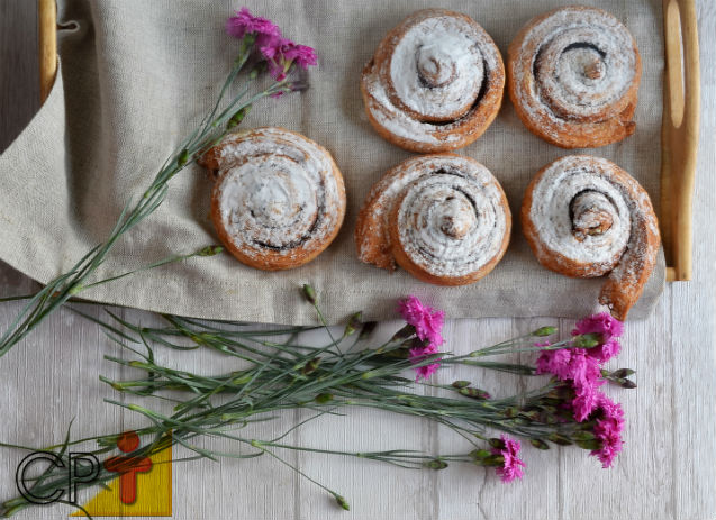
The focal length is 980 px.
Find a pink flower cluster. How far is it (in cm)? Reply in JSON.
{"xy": [590, 381], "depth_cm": 70.0}
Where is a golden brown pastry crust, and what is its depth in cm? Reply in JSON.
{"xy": [592, 226], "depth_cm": 67.9}
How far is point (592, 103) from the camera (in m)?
0.703
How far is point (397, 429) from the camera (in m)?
0.740
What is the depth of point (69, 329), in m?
0.742
